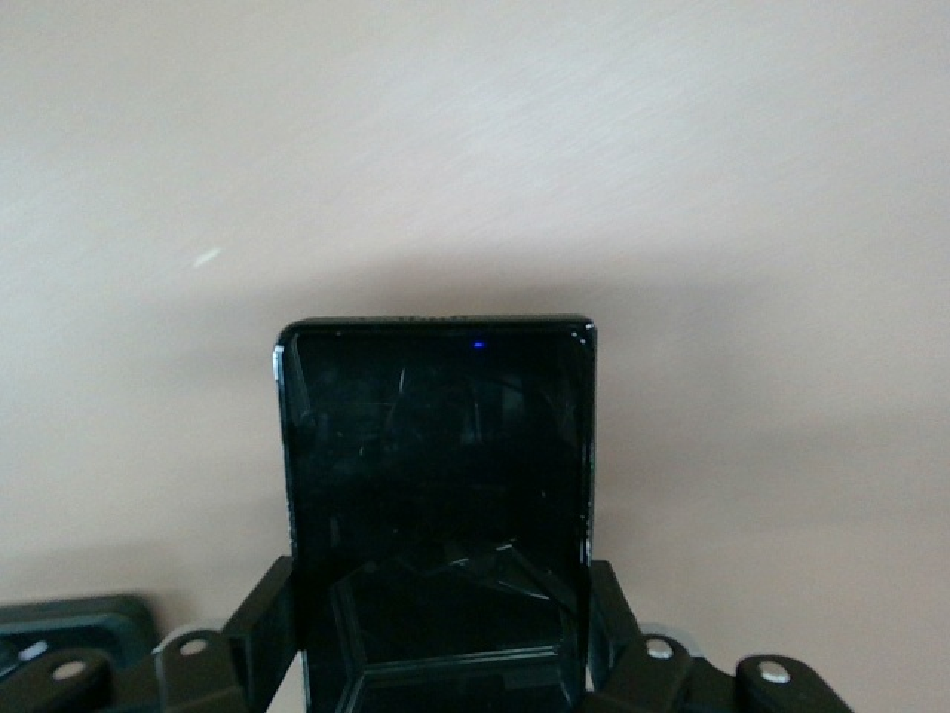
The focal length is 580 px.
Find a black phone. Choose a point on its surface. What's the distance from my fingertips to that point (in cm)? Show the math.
Where the fingertips would meet: pixel (443, 580), depth ≈ 16.4 cm
Black phone: pixel (440, 434), depth ≈ 12.2 cm
Forward = object depth - fingertip depth = 12.2 - 16.4 = -4.2 cm
Right of the fingertips ≈ 0.2 cm
Down from the fingertips ≈ -4.7 cm
Straight-line distance = sqrt(forward^2 + right^2 + down^2) = sqrt((-4.2)^2 + 0.2^2 + (-4.7)^2) = 6.3 cm
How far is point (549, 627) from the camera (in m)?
0.128
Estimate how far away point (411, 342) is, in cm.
11.8
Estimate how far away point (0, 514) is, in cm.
20.7
